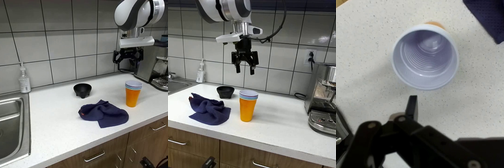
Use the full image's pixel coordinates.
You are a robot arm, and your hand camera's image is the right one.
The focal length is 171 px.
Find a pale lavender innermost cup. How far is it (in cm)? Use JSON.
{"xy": [426, 62], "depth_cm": 30.5}
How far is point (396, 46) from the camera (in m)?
0.249
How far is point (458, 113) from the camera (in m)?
0.428
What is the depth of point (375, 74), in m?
0.399
